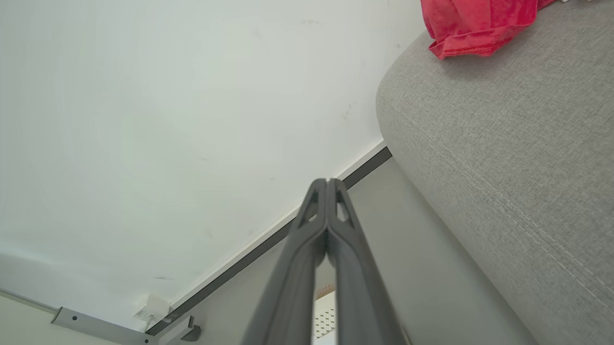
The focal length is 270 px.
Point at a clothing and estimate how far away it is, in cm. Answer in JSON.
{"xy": [478, 12], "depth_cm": 21.9}
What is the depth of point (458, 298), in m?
0.469
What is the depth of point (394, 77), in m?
0.390
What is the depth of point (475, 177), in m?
0.225
